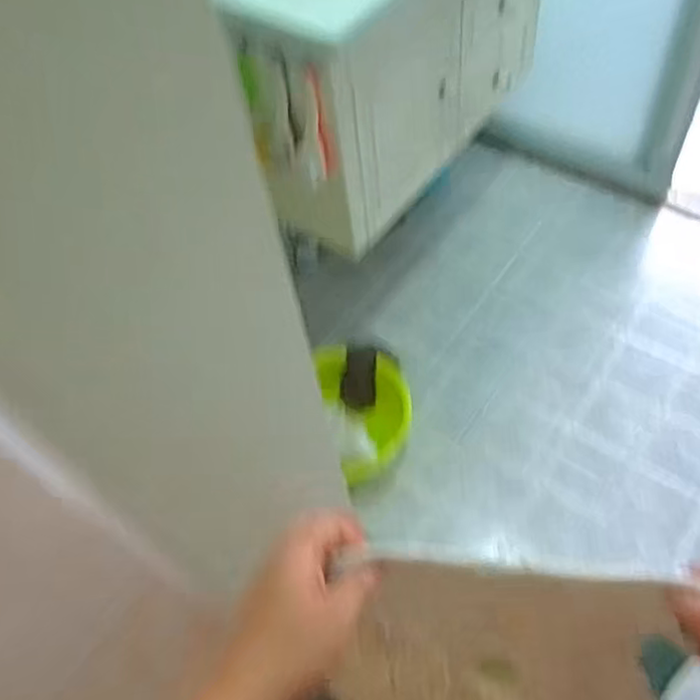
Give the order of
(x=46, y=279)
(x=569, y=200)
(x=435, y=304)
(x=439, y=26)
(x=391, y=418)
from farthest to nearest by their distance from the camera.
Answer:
(x=569, y=200), (x=435, y=304), (x=391, y=418), (x=439, y=26), (x=46, y=279)

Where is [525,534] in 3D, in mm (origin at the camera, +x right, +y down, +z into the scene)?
(382, 398, 1437)

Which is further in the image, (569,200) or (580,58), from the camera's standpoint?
(569,200)

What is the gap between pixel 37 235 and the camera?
22.38 inches

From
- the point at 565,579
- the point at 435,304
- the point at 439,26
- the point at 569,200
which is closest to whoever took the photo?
the point at 565,579

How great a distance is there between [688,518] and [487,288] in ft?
2.46

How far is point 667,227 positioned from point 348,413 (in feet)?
4.00

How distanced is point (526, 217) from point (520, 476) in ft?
2.78

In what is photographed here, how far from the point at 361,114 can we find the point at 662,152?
107.5 centimetres

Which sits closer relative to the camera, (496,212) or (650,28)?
(650,28)

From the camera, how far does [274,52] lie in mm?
1091

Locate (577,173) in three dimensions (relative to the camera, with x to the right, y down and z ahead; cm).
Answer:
(70.1, -54.2, 200.0)

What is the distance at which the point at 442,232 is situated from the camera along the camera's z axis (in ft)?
6.41

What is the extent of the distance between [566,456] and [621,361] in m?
0.33

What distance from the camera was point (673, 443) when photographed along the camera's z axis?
1489 millimetres

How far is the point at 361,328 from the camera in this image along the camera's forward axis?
178.6 cm

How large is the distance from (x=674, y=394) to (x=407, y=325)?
677 mm

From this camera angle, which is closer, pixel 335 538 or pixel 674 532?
pixel 335 538

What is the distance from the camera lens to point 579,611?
1.355 ft

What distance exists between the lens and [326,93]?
3.578 ft

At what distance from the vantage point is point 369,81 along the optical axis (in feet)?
3.78

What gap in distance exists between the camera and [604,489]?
1.41m

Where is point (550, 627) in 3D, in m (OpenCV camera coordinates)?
(0.135, 0.184, 0.444)
